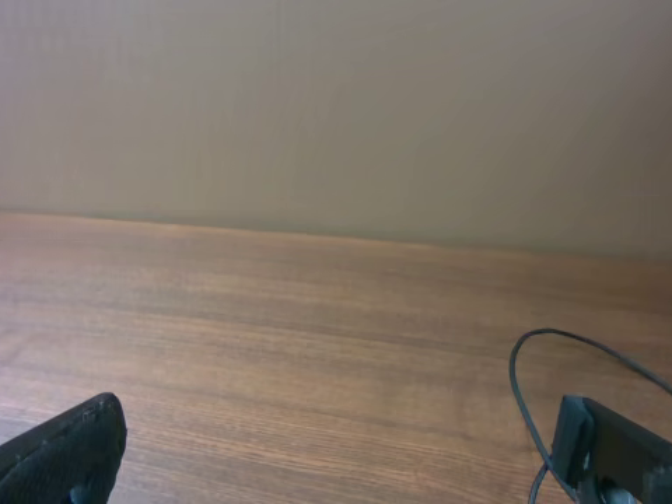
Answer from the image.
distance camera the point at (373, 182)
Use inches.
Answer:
24.6
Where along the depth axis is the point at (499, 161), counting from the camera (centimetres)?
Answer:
57.9
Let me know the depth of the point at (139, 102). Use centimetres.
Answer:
64.0
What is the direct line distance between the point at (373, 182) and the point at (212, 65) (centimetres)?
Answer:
26.3
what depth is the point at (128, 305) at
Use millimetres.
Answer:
488
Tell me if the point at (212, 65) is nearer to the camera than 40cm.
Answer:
No
